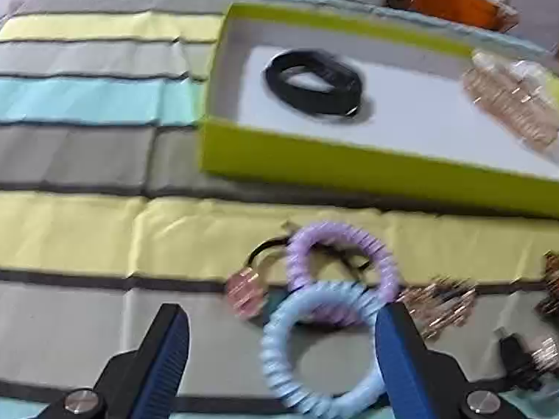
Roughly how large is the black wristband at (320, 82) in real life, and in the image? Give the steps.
Physical size ≈ 6.3 cm
Edges: (264, 78), (362, 86)
Size in pixels = √((362 - 264)² + (86 - 78)²) = 98 px
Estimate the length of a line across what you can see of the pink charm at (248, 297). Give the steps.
Physical size ≈ 2.0 cm
Edges: (234, 273), (258, 314)
Size in pixels = √((258 - 234)² + (314 - 273)²) = 48 px
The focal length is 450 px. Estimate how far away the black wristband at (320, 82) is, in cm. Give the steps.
Depth = focal length × physical size / size in pixels = 450 × 6.3 / 98 = 28.9 cm
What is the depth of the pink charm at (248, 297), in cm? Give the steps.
Depth = focal length × physical size / size in pixels = 450 × 2.0 / 48 = 18.8 cm
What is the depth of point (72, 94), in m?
0.262
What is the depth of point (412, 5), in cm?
116.3
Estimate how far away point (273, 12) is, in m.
0.317
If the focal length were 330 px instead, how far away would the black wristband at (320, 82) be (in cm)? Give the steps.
Depth = focal length × physical size / size in pixels = 330 × 6.3 / 98 = 21.2 cm
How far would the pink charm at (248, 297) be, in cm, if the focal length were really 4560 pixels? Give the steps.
Depth = focal length × physical size / size in pixels = 4560 × 2.0 / 48 = 190.0 cm
